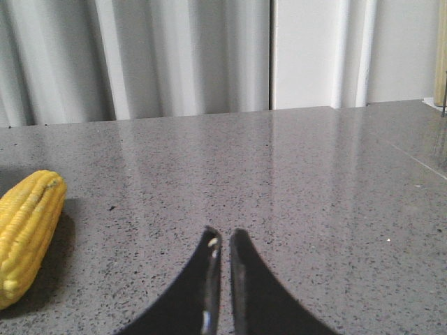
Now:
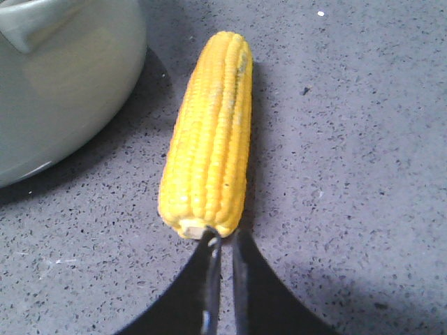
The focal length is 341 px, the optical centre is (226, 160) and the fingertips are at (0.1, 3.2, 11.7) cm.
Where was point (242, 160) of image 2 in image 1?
[39, 235]
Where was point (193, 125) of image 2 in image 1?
out of view
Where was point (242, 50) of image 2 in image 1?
[54, 178]
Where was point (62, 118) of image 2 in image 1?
out of view
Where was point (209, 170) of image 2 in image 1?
[2, 232]
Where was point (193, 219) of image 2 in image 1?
out of view
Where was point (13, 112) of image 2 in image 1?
out of view
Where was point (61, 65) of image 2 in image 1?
out of view
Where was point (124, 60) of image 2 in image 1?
out of view
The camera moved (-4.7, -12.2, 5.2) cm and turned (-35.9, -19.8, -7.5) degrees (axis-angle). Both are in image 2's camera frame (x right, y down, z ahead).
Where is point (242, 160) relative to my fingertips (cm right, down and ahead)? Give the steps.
Match in image 1: (39, 235)
Lens distortion: small
Corrected for the turn = (39, 235) rotated by (35.9, 19.8, 7.5) degrees = (173, -3)
Disparity in y = -3 - 160 = -163 px
Pixels from centre = -3 - 160 = -163 px
Depth = (focal length · move down - pixels from centre · move ahead) / disparity = (341 · (-12.2) - (-163) · 5.2) / (-163) = (-4160.2 - (-847.6)) / (-163) = -3312.6 / (-163) = 20.3 cm
Right of the camera = (x - centre x) · depth / focal length = (242 - 226) · 20.3 / 341 = 1.0 cm
Down from the camera = (y - centre y) · depth / focal length = (160 - 160) · 20.3 / 341 = 0.0 cm
From the fingertips = (right, down, depth) - fingertips = (1.0, 0.0, 20.3) - (0.1, 3.2, 11.7) = (0.9, -3.2, 8.6) cm
If I closed now, would that point be between the fingertips? no
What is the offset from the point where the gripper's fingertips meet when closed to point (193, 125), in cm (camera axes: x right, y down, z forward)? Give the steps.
Match in image 1: out of view, so can't triangulate
Estimated depth ≈ 20.2 cm
Right of the camera = (x - centre x) · depth / focal length = (193 - 226) · 20.2 / 341 = -2.0 cm
Down from the camera = (y - centre y) · depth / focal length = (125 - 160) · 20.2 / 341 = -2.1 cm
From the fingertips = (right, down, depth) - fingertips = (-2.0, -2.1, 20.2) - (0.1, 3.2, 11.7) = (-2.1, -5.3, 8.5) cm
If I closed now, would that point be between the fingertips? no
